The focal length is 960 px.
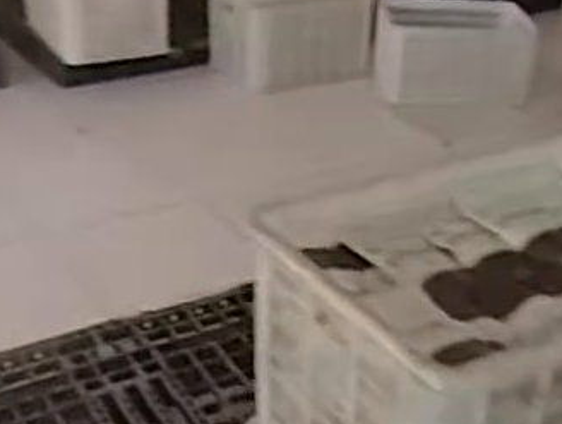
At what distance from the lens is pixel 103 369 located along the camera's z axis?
2.070 metres

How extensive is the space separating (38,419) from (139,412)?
0.643ft

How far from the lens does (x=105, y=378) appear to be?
2042 millimetres

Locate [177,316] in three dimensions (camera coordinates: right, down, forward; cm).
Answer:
(-24.3, 24.7, 229.4)

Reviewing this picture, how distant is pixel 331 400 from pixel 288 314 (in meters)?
0.137

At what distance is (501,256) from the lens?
1.350 meters

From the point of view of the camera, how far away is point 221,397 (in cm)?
196.9

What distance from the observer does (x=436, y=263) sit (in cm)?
130.8

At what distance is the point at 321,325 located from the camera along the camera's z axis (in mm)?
1169

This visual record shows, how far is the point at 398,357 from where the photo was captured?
1009mm

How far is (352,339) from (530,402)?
21.6 centimetres

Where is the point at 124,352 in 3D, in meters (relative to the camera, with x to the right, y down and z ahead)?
(-0.338, 0.306, 2.122)

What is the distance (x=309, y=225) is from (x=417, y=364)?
0.443 meters

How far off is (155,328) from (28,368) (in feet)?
0.942

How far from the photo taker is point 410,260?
129.6cm

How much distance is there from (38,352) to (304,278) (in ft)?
3.769

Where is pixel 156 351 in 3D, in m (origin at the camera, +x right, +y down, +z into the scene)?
(-0.272, 0.306, 2.142)

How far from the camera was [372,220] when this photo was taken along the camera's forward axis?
1394mm
